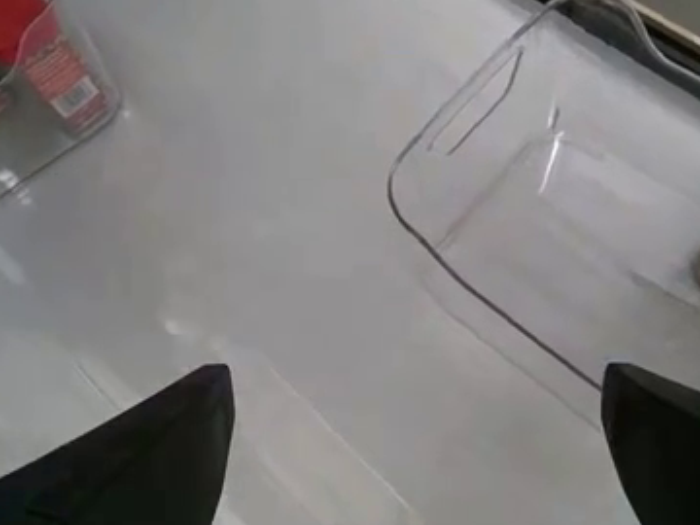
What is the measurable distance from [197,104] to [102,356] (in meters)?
0.194

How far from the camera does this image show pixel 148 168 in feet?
1.481

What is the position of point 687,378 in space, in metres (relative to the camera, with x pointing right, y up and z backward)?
(0.187, -0.064, -0.344)

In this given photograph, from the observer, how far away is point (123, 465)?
0.069 m

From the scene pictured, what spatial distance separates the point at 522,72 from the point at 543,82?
1.7 cm

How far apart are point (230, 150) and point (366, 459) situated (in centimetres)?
23.2

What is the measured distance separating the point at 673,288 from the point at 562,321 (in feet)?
0.223

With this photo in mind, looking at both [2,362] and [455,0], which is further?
[455,0]

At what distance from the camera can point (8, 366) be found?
1.323 ft

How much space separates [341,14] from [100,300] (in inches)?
10.76

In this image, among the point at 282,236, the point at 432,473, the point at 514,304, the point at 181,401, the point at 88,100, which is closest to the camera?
the point at 181,401

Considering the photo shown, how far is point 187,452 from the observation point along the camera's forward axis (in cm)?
8.5

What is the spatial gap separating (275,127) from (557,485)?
0.966 ft

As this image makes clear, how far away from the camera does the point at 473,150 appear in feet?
1.383

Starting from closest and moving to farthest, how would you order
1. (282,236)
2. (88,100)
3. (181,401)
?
1. (181,401)
2. (282,236)
3. (88,100)

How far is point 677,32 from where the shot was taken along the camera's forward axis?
0.421 metres

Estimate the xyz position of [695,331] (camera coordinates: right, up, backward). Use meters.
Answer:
(0.197, -0.039, -0.354)

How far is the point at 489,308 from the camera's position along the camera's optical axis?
1.234 feet

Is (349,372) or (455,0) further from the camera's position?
(455,0)

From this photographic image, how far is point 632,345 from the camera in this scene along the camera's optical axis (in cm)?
35.6

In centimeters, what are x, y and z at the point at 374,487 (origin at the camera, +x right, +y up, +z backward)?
(1.4, -12.4, -34.4)

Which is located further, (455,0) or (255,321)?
(455,0)

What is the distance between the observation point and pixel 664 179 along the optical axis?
39.4 cm
